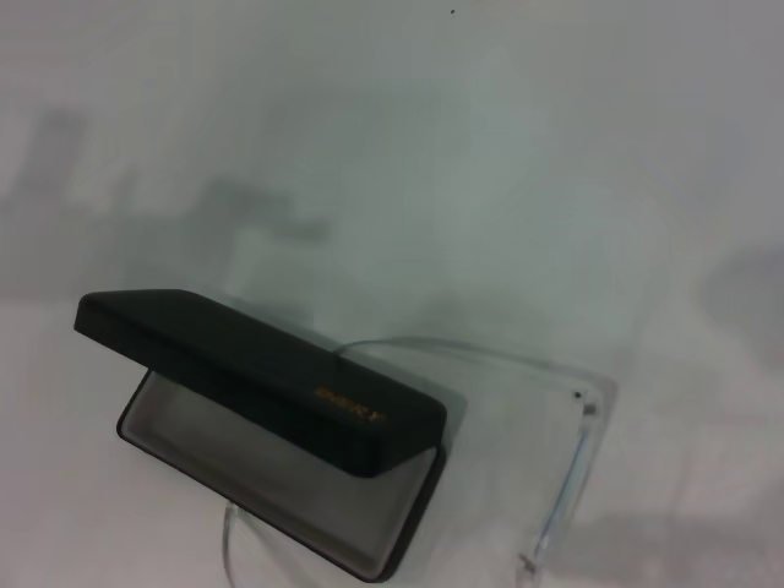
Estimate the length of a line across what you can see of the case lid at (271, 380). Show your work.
Actual span ≈ 16.8 cm
Endpoints: (85, 296), (424, 450)
Span in the image = √((424 − 85)² + (450 − 296)²) = 372 px
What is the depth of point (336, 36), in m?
0.45
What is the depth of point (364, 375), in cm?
33.4
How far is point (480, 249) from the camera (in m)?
0.37
